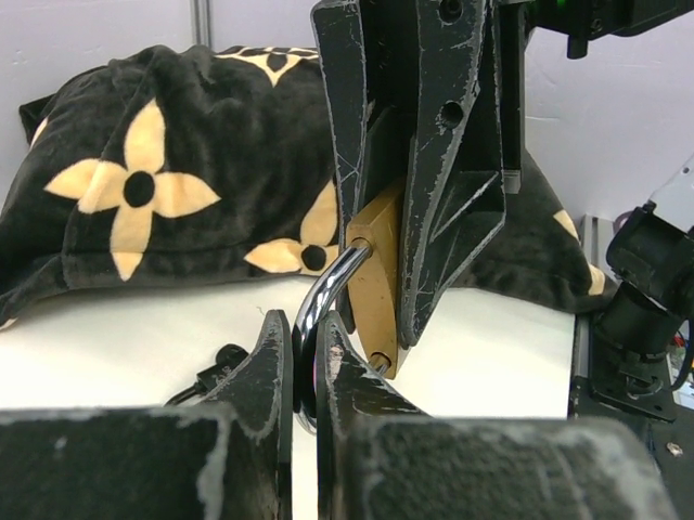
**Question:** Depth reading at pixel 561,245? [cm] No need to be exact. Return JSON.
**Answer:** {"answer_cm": 54}

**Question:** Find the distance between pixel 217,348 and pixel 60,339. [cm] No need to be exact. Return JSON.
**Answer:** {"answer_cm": 15}

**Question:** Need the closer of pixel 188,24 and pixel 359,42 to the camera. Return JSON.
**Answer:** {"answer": "pixel 359,42"}

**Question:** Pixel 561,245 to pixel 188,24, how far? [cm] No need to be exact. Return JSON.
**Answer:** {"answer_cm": 74}

